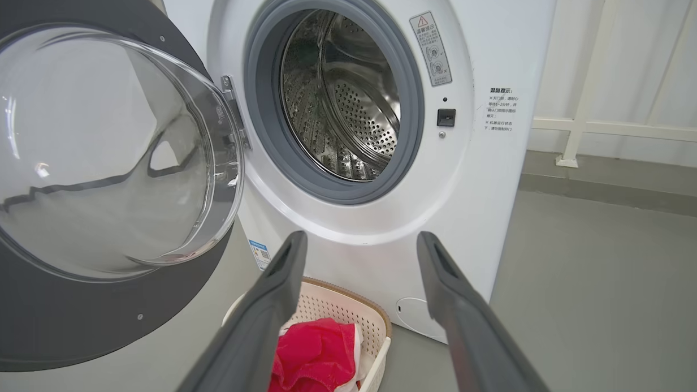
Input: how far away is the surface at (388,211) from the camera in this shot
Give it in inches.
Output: Roughly 18.9 inches from the viewpoint.
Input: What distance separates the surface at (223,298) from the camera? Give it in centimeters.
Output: Around 75.3 centimeters.
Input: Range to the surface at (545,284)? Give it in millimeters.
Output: It's 666 millimeters away.
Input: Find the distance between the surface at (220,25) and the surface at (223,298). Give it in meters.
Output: I get 0.645 meters.
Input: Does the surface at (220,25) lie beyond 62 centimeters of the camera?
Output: no
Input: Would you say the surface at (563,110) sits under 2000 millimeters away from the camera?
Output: yes
